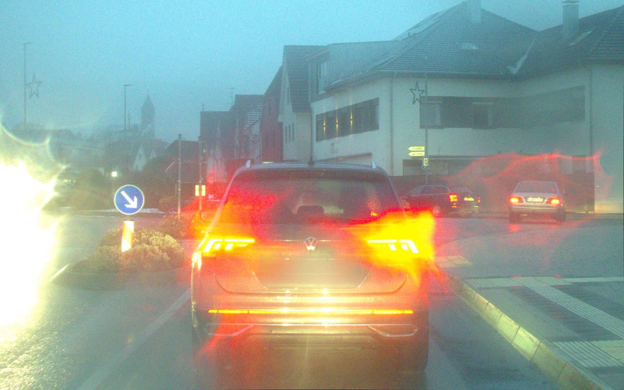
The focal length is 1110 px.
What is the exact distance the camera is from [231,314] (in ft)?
25.4

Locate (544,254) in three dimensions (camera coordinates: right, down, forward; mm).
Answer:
(4167, 1125, 19762)

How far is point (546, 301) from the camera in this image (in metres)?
12.1

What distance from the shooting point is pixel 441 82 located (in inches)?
2365

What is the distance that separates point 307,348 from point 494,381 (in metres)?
1.52

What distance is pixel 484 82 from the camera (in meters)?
60.7

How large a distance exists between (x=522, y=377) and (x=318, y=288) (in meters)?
2.01

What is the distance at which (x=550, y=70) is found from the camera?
5784 centimetres

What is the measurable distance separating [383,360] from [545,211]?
2910 cm

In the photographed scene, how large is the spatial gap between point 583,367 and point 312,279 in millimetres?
2087

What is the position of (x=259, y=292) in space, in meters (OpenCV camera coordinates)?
(-0.35, 0.70, 7.73)

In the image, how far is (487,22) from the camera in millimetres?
66711

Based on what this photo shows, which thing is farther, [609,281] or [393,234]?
[609,281]

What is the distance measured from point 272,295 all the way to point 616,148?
48.3 meters

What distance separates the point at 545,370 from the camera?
29.2ft

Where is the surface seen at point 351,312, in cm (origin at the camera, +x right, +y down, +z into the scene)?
(28, 83, 766)

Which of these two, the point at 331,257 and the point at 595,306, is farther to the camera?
the point at 595,306

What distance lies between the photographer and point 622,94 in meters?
53.6

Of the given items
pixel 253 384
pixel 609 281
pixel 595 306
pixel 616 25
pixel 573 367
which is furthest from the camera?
pixel 616 25

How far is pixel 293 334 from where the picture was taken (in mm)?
7635

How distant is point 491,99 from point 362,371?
54.4 m

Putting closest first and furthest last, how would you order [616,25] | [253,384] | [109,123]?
[253,384], [109,123], [616,25]

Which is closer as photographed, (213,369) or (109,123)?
(213,369)
